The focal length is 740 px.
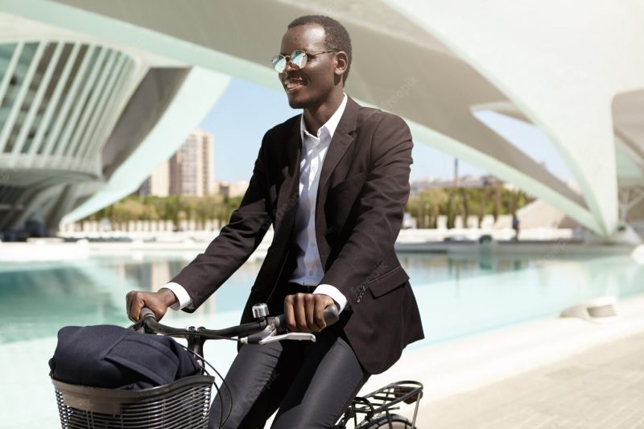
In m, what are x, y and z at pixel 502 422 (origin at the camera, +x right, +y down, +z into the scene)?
(1.12, 1.29, 4.57)

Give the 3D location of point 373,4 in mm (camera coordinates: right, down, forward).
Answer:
(1409, -5790, 20359)

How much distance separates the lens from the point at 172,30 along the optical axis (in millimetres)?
15250

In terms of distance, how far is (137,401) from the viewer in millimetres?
1455

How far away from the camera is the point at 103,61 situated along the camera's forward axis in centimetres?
3700

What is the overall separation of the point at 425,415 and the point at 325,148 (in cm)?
298

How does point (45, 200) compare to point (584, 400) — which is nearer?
point (584, 400)

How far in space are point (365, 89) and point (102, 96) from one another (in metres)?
23.0

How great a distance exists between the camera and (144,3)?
1479cm

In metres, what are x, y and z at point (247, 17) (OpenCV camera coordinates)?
(-1.77, -4.69, 17.58)

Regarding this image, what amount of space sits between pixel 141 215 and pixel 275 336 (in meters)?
76.6

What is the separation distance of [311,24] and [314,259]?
2.25 ft

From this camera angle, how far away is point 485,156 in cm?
2408

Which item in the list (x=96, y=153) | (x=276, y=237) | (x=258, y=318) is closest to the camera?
(x=258, y=318)

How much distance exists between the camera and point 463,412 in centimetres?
480

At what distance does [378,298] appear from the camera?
2.14 meters

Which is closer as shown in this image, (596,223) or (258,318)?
(258,318)

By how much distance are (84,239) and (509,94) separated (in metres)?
23.1

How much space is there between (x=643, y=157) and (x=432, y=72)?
49.2 feet

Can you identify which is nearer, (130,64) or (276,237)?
(276,237)

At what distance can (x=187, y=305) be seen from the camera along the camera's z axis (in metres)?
2.14

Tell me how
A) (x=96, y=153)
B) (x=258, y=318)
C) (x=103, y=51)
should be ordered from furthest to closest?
(x=96, y=153) → (x=103, y=51) → (x=258, y=318)

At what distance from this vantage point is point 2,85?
108 feet
